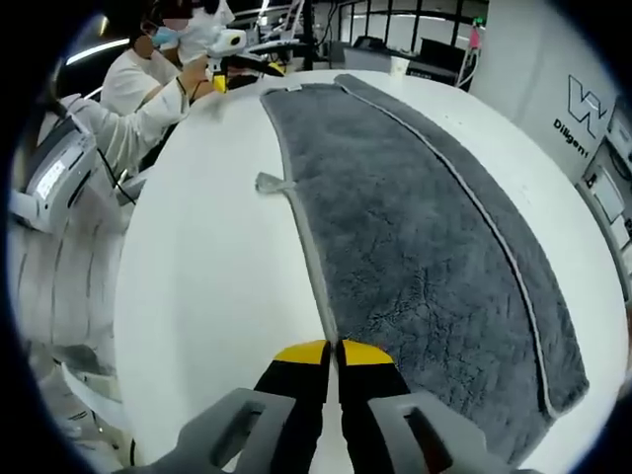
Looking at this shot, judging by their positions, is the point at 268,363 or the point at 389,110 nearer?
the point at 268,363

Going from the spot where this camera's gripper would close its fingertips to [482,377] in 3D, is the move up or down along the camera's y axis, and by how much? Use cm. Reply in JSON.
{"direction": "down", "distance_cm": 4.1}

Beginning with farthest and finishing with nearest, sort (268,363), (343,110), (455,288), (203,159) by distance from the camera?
(343,110) → (203,159) → (455,288) → (268,363)

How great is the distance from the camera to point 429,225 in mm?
169

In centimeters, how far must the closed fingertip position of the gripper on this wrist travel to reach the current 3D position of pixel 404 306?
4.3

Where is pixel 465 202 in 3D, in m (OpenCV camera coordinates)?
(0.148, -0.046, 0.187)

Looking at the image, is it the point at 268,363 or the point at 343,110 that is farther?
the point at 343,110

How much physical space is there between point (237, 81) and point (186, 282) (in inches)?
25.43

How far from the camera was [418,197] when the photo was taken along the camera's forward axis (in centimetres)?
18.7

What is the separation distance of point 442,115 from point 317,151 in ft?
1.182

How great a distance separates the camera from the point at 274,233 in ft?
0.547

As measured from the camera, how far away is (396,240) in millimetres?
161

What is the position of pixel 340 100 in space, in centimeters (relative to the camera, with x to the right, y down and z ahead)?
(2.3, -27.7, 32.9)

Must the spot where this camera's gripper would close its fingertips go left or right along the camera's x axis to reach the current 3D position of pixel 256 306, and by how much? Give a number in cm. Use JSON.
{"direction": "left", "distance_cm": 6.1}

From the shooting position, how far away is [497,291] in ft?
0.438

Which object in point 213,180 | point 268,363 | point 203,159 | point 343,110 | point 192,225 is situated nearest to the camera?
point 268,363

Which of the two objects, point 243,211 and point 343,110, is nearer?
point 243,211

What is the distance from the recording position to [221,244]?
0.526ft

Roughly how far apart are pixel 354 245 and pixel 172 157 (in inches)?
12.69

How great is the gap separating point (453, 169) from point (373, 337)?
0.218m

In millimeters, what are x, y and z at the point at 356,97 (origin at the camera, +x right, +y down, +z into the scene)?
(58, -301, 344)

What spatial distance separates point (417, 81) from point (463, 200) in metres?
0.758

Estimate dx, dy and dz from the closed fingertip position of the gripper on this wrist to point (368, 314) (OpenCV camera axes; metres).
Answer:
(0.015, -0.011, 0.002)

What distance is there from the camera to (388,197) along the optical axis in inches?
7.32

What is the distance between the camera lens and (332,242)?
0.159 m

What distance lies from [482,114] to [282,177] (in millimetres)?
737

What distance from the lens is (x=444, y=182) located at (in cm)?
20.3
